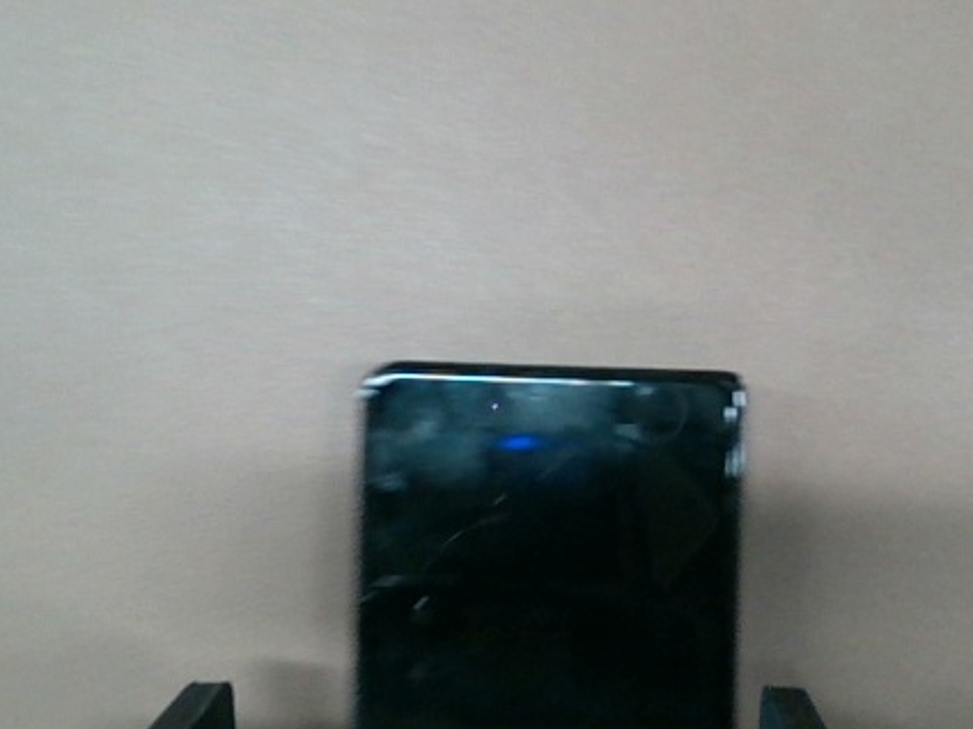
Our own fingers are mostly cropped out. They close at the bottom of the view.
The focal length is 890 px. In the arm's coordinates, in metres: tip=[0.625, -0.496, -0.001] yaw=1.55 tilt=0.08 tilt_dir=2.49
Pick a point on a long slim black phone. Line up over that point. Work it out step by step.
Long slim black phone: pixel (549, 636)
Where the gripper would land: (499, 705)
Error right in the image ≈ 0.009 m
Error up in the image ≈ 0.015 m
Image right, in the arm's axes = (cos(yaw), sin(yaw)) = (cos(1.55), sin(1.55)) = (0.021, 1.000)
Image up, in the arm's axes = (-sin(yaw), cos(yaw)) = (-1.000, 0.021)
Move = error right · image right + error up · image up = 0.009 · (0.021, 1.000) + 0.015 · (-1.000, 0.021) = (-0.015, 0.009) m
Target = tip + move = (0.625, -0.496) + (-0.015, 0.009) = (0.610, -0.487) m
Distance to move = √((-0.015)² + 0.009²) = 0.017 m
Already lined up (within 0.02 m)? 0.017 < 0.02, so yes
